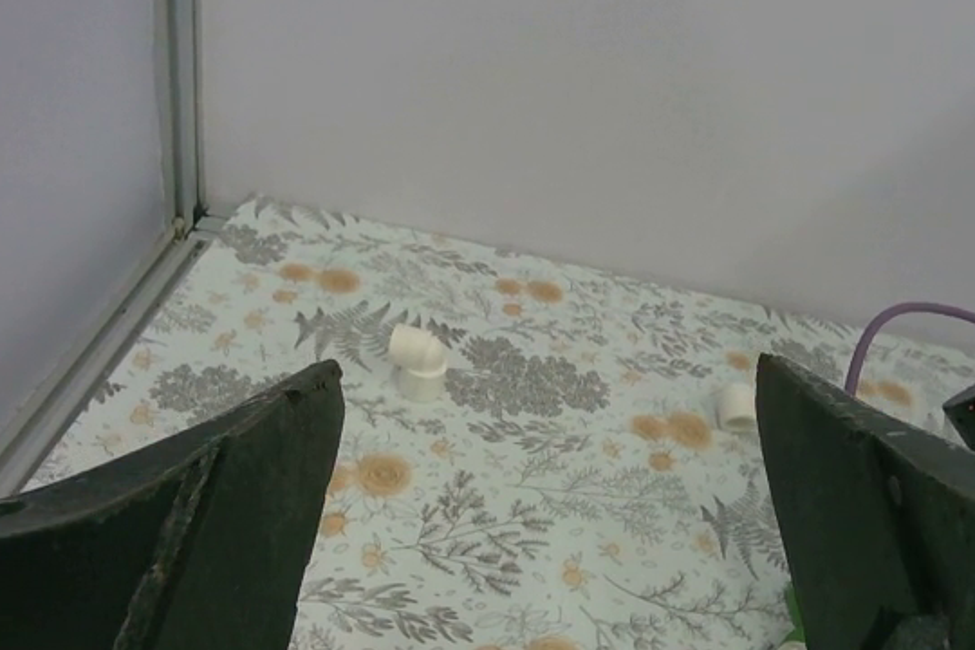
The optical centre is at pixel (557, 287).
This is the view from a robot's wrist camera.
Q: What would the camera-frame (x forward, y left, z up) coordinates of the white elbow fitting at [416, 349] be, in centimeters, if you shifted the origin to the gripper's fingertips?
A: 41.8, 11.2, -3.0
